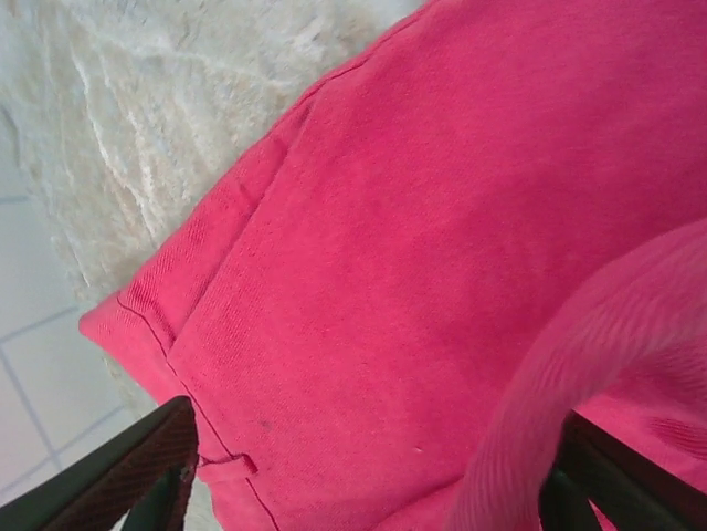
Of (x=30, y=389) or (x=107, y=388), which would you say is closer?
(x=30, y=389)

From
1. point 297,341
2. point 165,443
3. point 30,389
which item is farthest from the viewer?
point 30,389

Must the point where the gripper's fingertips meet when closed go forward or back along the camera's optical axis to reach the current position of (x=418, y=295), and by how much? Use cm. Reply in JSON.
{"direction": "forward", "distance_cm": 6.2}

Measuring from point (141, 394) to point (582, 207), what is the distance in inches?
10.41

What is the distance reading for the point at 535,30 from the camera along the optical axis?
115 mm

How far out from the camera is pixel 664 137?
0.111 metres

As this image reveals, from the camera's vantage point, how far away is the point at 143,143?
0.631 feet

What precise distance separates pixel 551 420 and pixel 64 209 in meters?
0.253

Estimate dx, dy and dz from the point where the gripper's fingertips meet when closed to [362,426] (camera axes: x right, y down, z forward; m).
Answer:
(0.003, 0.036, 0.094)

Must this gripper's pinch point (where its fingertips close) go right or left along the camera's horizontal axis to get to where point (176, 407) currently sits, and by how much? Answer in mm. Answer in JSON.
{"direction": "left", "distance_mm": 37}

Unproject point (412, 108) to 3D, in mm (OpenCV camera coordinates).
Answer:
(19, -50, 136)

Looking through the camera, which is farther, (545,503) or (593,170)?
(593,170)

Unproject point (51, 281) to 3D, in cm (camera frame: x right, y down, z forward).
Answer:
(-21.4, 0.8, 30.4)

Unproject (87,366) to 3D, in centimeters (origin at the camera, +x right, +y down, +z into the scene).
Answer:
(-19.5, 7.2, 31.7)

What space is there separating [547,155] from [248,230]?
0.113 metres

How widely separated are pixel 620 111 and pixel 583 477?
0.304 ft

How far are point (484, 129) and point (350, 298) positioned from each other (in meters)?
0.078

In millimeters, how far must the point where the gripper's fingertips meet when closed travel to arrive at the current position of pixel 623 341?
56

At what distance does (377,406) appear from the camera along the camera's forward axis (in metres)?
0.183

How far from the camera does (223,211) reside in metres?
0.180

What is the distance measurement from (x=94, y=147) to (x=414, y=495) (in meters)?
0.220

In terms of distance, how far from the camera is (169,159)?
189 millimetres

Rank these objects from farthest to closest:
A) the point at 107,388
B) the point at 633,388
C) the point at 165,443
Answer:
1. the point at 107,388
2. the point at 633,388
3. the point at 165,443

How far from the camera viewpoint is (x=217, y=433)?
0.776 feet

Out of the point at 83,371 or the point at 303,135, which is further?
the point at 83,371

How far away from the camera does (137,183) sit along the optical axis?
0.202 m

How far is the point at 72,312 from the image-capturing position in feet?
1.029
